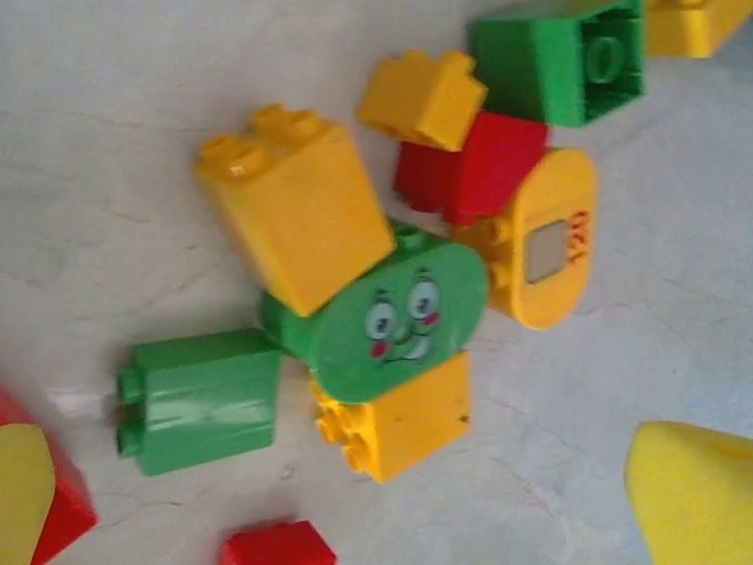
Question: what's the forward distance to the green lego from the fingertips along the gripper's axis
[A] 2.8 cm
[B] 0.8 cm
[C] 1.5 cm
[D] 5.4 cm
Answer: D

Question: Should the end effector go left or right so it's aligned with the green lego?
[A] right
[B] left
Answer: B

